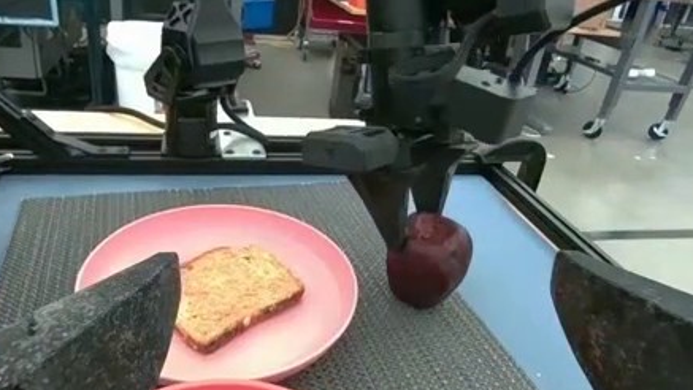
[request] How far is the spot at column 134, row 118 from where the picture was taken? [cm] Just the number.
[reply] 63.4
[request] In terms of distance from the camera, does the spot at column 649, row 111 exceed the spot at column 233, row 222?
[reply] Yes
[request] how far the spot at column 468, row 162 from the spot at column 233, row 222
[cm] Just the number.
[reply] 33.0
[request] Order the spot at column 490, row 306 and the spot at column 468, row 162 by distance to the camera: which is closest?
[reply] spot at column 490, row 306
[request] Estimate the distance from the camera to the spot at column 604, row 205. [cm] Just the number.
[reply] 251.3
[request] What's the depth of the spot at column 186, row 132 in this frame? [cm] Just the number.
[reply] 52.9
